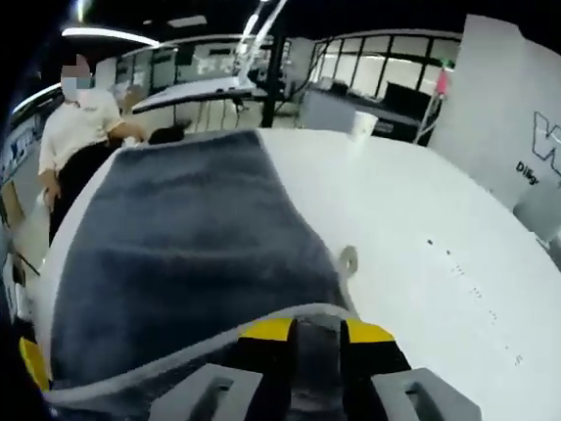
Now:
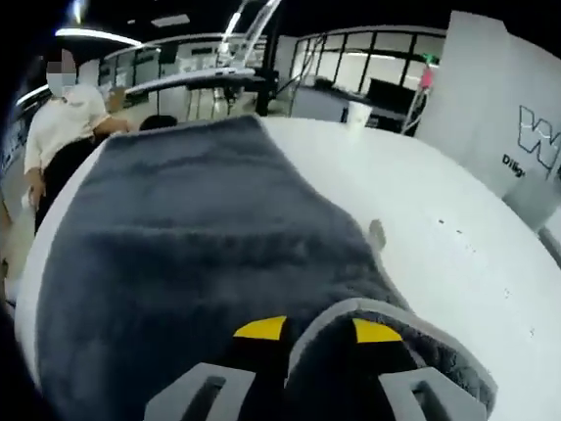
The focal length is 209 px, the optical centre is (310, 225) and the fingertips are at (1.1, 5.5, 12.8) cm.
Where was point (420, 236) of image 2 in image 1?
[400, 260]
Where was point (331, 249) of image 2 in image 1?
[299, 275]
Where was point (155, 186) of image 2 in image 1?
[157, 204]
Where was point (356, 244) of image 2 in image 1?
[324, 271]
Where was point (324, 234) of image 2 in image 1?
[295, 261]
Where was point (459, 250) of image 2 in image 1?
[444, 272]
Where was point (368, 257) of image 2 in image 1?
[334, 284]
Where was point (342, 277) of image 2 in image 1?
[308, 300]
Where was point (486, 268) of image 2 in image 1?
[472, 291]
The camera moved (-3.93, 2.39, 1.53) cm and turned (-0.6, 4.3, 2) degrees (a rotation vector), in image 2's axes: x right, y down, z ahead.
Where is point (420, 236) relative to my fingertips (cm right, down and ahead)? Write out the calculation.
Same point in image 1: (400, 260)
Lens distortion: too large to triangulate
Estimated depth ≈ 21.8 cm
Right of the camera ≈ 12.8 cm
Down from the camera ≈ 1.2 cm
Offset = (right, down, depth) - fingertips = (12.8, 1.2, 21.8) - (1.1, 5.5, 12.8) = (11.7, -4.3, 9.0) cm
Is that point where the fingertips would close? no
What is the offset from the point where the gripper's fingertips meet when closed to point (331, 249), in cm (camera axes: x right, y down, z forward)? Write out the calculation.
Same point in image 1: (299, 275)
Lens distortion: small
With the camera's turn undone = (299, 275) rotated by (0.6, -4.3, -2) degrees = (285, 274)
Parallax in x = 285 - 331 = -46 px
Pixels from centre = 285 - 310 = -25 px
Depth = (focal length · move right - pixels from centre · move ahead) / parallax = (209 · (-3.93) - (-25) · 1.53) / (-46) = (-821.37 - (-38.25)) / (-46) = -783.12 / (-46) = 17.0 cm
Right of the camera = (x - centre x) · depth / focal length = (331 - 310) · 17.0 / 209 = 1.7 cm
Down from the camera = (y - centre y) · depth / focal length = (249 - 225) · 17.0 / 209 = 2.0 cm
Offset = (right, down, depth) - fingertips = (1.7, 2.0, 17.0) - (1.1, 5.5, 12.8) = (0.6, -3.5, 4.2) cm
Is that point where the fingertips would close? no
